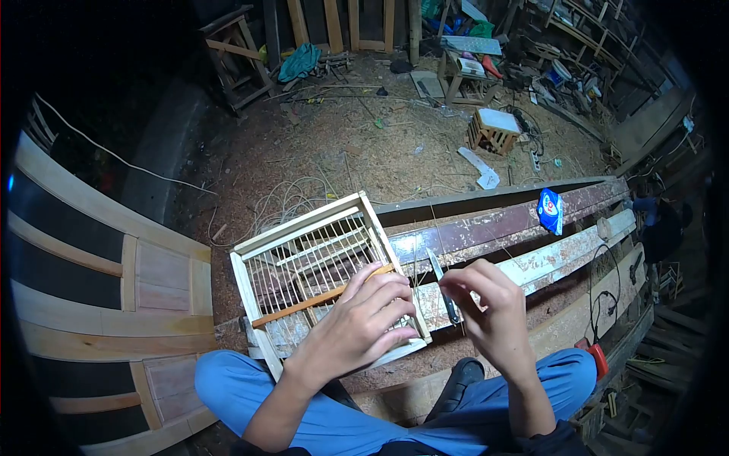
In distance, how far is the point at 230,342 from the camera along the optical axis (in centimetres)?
107.1

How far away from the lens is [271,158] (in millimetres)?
1444

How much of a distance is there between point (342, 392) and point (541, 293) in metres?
1.060

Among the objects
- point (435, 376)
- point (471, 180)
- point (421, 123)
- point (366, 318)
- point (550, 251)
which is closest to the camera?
point (366, 318)

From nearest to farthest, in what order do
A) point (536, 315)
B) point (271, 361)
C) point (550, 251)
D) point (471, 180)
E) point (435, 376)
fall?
point (271, 361), point (435, 376), point (550, 251), point (536, 315), point (471, 180)

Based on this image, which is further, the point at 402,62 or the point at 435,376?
the point at 402,62

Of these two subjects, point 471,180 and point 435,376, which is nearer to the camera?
point 435,376

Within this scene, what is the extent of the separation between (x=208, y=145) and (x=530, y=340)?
2.406m

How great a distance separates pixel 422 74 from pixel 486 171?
1.076 m

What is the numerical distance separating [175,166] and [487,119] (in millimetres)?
2407

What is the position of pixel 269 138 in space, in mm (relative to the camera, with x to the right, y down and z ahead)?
(-699, -671, 1499)

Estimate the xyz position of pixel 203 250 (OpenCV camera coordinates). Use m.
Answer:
(-0.987, 0.115, 1.165)

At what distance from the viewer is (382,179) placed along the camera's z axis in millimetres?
1344

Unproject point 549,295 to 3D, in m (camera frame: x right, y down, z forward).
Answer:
(0.990, 0.346, 0.930)

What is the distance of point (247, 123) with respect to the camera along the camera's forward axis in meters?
1.587

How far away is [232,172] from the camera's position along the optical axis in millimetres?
1413

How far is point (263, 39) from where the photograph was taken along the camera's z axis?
5.173 feet

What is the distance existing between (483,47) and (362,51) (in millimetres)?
1213

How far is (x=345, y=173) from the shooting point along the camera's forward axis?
4.488 feet

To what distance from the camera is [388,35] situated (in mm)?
1638

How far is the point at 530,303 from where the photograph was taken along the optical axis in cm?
91.3

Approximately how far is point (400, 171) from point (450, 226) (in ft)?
2.606
